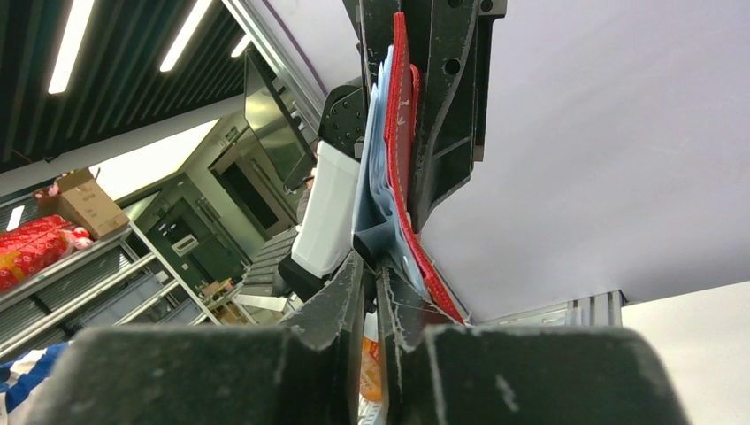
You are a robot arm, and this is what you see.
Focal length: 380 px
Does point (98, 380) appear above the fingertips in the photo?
No.
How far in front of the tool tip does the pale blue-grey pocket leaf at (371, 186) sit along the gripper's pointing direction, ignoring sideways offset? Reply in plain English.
The pale blue-grey pocket leaf at (371, 186) is 1.5 centimeters ahead.
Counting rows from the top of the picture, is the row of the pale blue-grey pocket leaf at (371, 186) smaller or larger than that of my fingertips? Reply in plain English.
The row number is smaller for the pale blue-grey pocket leaf at (371, 186).
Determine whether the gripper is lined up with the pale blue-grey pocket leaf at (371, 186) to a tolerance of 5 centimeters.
yes
